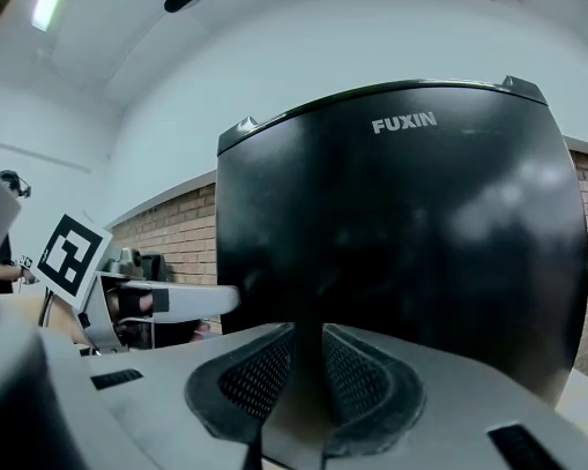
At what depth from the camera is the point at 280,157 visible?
0.523 ft

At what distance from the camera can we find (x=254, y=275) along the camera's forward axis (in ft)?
0.509

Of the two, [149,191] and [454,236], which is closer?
[454,236]

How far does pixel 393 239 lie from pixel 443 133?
9.3 centimetres

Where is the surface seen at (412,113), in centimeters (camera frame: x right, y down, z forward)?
(9.3, -9.8, 10.6)

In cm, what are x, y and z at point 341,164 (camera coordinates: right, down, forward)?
(3.7, -5.7, 13.2)

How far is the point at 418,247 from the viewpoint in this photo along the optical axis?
10.3 cm

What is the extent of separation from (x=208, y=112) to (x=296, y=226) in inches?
39.17

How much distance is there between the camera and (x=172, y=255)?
96.0cm

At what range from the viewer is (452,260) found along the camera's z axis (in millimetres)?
92

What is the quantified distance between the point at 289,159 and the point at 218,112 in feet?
2.842

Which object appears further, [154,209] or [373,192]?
[154,209]

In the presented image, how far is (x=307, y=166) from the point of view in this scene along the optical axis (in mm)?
146

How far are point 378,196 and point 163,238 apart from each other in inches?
50.71

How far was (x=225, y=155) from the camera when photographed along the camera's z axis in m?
0.197

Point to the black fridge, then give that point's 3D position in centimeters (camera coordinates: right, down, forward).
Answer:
[397,248], at (7.8, 1.0, 11.9)

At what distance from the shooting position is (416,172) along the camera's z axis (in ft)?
0.348

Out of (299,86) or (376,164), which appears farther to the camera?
(299,86)
